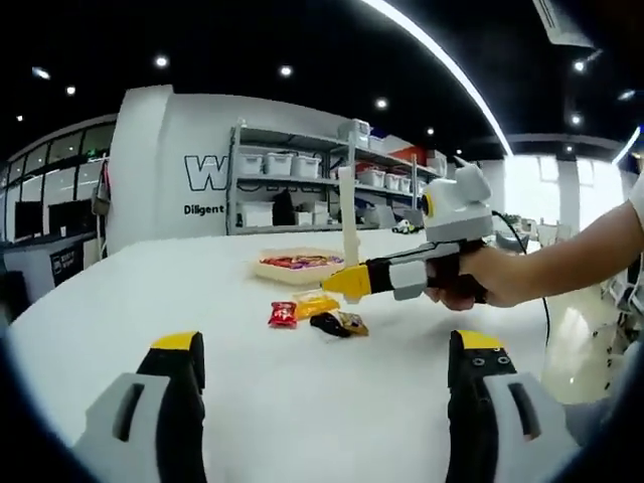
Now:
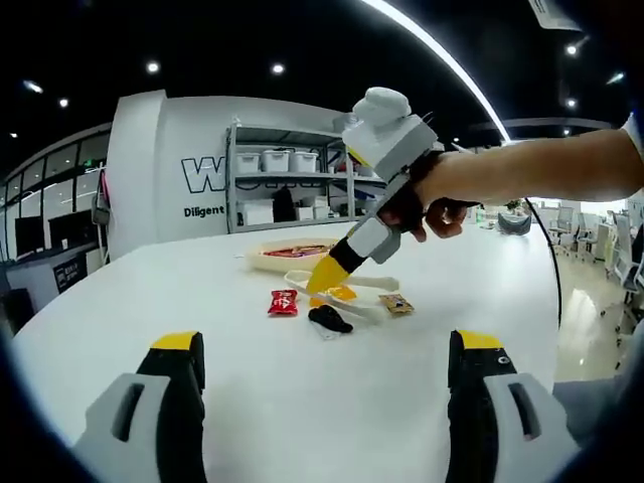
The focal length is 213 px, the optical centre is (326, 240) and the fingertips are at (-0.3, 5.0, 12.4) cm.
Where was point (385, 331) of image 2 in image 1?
[385, 339]
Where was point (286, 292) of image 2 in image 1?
[286, 304]
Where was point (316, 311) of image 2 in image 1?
[316, 317]
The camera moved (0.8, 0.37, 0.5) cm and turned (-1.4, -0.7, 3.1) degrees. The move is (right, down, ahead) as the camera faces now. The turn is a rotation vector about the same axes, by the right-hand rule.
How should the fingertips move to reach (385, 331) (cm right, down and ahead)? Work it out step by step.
In image 1: (385, 339)
Lens distortion: small
Without the rotation = (385, 339) rotated by (1.4, 0.7, -3.1) degrees = (392, 330)
Disparity in x = 392 − 385 = 7 px, too small to triangulate
Estimated depth ≈ 17.3 cm
Right of the camera ≈ 5.4 cm
Down from the camera ≈ 8.1 cm
From the fingertips = (right, down, depth) − fingertips = (5.4, 8.1, 17.3) − (-0.3, 5.0, 12.4) = (5.7, 3.1, 4.9) cm
Would closing now pinch that exact spot? no
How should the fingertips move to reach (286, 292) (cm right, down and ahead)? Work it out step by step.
In image 1: (286, 304)
Lens distortion: small
Without the rotation = (286, 304) rotated by (1.4, 0.7, -3.1) degrees = (292, 300)
Disparity in y = 300 − 292 = 8 px, too small to triangulate
Estimated depth ≈ 24.2 cm
Right of the camera ≈ -4.7 cm
Down from the camera ≈ 6.1 cm
From the fingertips = (right, down, depth) − fingertips = (-4.7, 6.1, 24.2) − (-0.3, 5.0, 12.4) = (-4.4, 1.1, 11.8) cm
Would closing now pinch that exact spot? no
